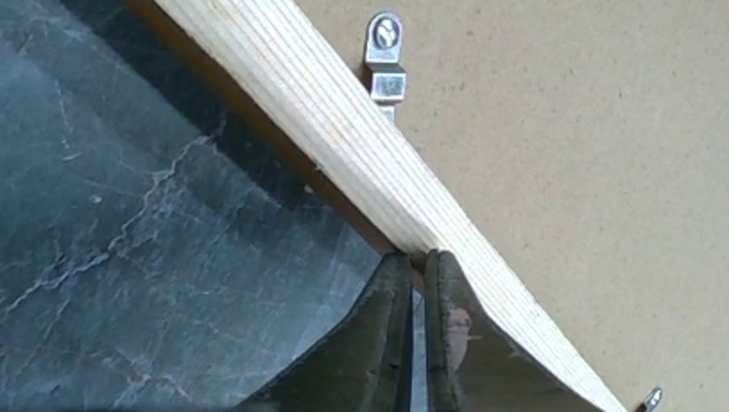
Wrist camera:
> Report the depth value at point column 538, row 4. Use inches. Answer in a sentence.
Measured from the camera, point column 538, row 4 is 6.2 in away.
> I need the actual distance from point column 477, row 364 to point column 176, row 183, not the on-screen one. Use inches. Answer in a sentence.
A straight line from point column 477, row 364 to point column 176, row 183 would be 2.6 in long.
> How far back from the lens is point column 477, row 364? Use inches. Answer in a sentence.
Relative to the camera, point column 477, row 364 sits at a depth of 3.5 in.
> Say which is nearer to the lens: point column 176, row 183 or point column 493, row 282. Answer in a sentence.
Of point column 493, row 282 and point column 176, row 183, the one nearer the lens is point column 176, row 183.
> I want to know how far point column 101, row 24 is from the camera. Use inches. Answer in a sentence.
Along the camera's viewing axis, point column 101, row 24 is 4.6 in out.
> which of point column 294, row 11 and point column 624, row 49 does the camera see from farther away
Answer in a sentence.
Between point column 294, row 11 and point column 624, row 49, the object deeper in the scene is point column 624, row 49.
